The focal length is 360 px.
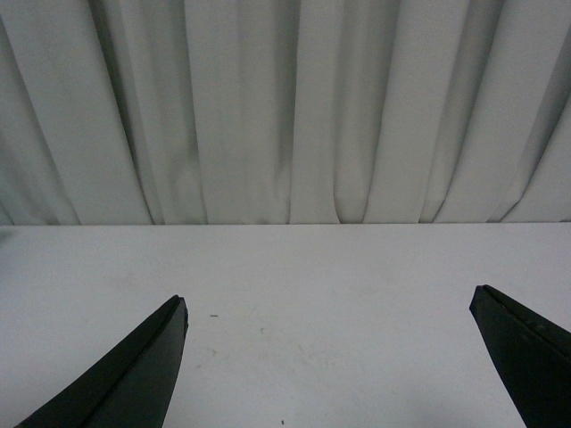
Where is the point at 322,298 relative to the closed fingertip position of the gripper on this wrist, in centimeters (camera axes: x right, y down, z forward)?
(4.0, 8.2, 36.3)

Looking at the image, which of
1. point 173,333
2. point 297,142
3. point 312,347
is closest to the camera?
point 173,333

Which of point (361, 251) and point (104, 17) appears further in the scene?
point (361, 251)

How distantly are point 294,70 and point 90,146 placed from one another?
318 mm

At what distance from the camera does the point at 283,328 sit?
1.373ft

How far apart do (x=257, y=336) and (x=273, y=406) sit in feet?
0.28

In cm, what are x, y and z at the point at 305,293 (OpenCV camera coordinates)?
(2.6, 10.0, 47.1)

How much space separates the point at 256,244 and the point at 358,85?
281mm

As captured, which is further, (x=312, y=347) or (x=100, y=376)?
(x=312, y=347)

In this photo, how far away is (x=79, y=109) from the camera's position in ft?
1.60

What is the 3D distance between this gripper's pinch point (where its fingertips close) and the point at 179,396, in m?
0.31

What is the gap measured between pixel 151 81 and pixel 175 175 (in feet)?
0.49

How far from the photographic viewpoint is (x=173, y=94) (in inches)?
19.20

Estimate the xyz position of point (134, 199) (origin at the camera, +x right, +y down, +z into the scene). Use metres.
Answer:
(-0.252, -0.032, 0.588)

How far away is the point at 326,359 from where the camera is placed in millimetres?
380

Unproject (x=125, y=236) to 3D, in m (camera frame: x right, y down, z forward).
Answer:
(-0.270, 0.031, 0.595)

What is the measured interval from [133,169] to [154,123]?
10.0 centimetres

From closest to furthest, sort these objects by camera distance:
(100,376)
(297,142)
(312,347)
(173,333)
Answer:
(100,376)
(173,333)
(312,347)
(297,142)

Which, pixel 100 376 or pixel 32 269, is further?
pixel 32 269

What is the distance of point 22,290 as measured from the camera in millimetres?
483

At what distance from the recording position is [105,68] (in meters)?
0.47

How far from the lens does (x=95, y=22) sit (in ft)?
1.48

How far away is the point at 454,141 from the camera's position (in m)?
0.52

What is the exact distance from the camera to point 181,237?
23.25 inches

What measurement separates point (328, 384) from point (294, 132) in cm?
32.2

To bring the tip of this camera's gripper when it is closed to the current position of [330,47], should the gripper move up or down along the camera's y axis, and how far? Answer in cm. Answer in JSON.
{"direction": "up", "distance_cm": 23.0}

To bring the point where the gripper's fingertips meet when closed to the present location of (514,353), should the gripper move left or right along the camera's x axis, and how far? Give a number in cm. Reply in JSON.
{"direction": "right", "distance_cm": 4.7}
